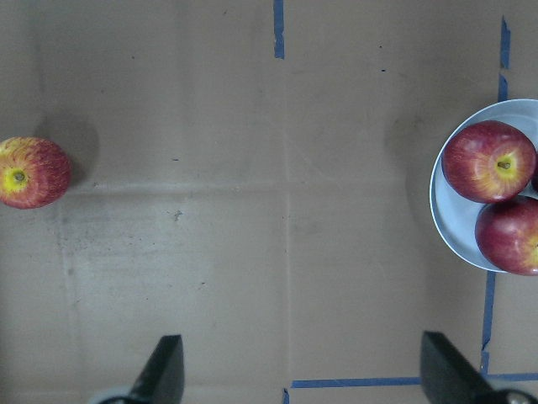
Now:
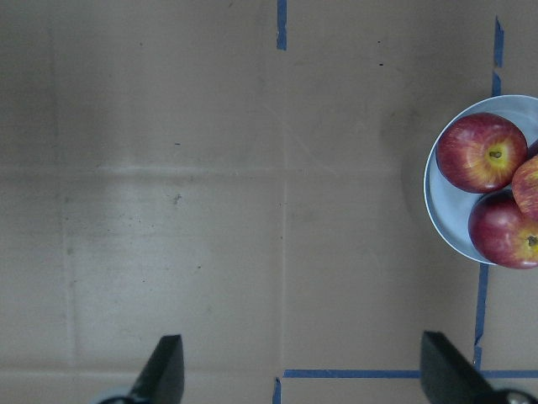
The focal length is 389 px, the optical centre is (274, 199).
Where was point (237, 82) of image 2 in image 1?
[235, 94]
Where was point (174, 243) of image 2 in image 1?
[176, 260]
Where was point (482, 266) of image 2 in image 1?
[489, 273]
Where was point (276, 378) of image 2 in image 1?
[284, 389]
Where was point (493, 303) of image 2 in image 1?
[501, 308]
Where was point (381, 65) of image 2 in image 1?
[383, 71]
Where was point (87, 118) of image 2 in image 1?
[80, 136]
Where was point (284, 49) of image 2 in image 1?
[282, 57]
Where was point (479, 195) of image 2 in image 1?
[487, 204]
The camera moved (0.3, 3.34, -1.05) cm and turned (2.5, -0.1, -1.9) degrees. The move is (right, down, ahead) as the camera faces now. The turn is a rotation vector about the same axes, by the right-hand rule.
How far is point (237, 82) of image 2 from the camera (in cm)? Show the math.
Match in image 1: (235, 94)
Lens distortion: small
Without the rotation = (235, 94) rotated by (-2.5, 0.1, 1.9) degrees = (239, 111)
Disparity in y = 111 - 82 = 29 px
Pixels from centre = 111 - 199 = -88 px
Depth = (focal length · move down - pixels from centre · move ahead) / disparity = (389 · 3.34 - (-88) · (-1.05)) / 29 = (1299.26 - 92.4) / 29 = 1206.86 / 29 = 41.6 cm
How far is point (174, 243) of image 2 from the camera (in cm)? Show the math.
Match in image 1: (176, 260)
Lens distortion: small
Without the rotation = (176, 260) rotated by (-2.5, 0.1, 1.9) degrees = (174, 274)
Disparity in y = 274 - 243 = 31 px
Pixels from centre = 274 - 199 = 75 px
Depth = (focal length · move down - pixels from centre · move ahead) / disparity = (389 · 3.34 - 75 · (-1.05)) / 31 = (1299.26 - (-78.75)) / 31 = 1378.01 / 31 = 44.5 cm
